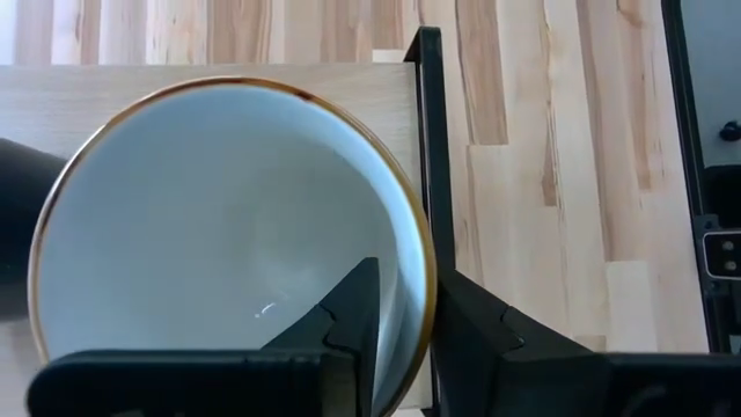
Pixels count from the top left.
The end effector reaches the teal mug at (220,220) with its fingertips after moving 5.9 centimetres to the left, 1.2 centimetres up and 1.5 centimetres forward.
